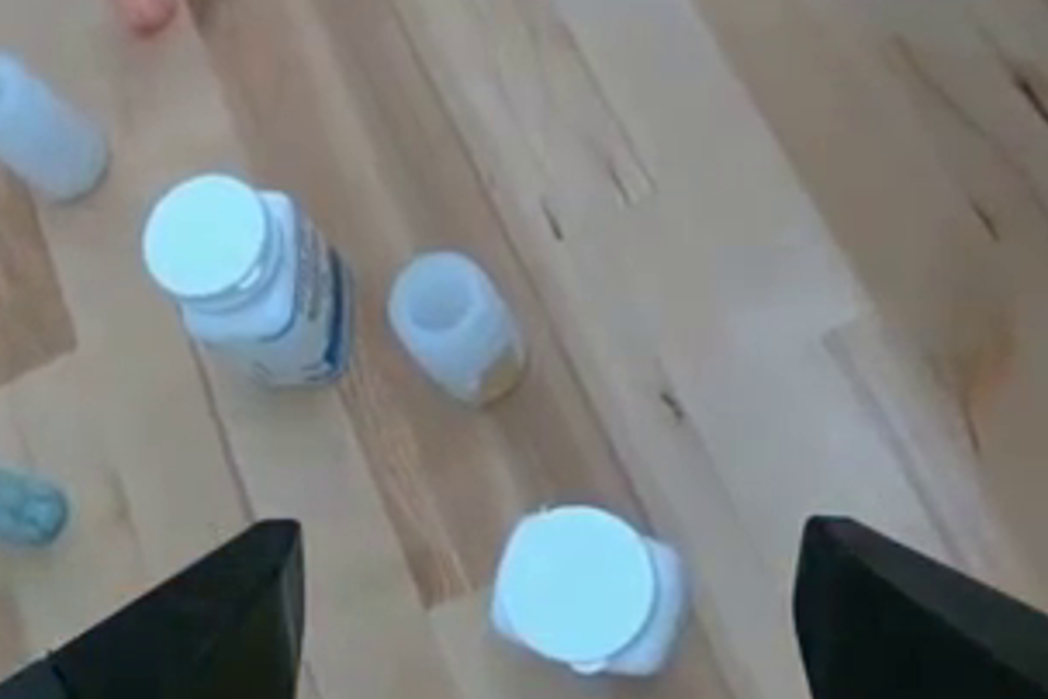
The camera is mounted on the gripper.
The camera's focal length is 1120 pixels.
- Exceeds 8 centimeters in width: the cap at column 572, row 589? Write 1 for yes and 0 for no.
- 0
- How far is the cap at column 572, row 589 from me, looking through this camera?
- The camera is 282 millimeters from the cap at column 572, row 589.
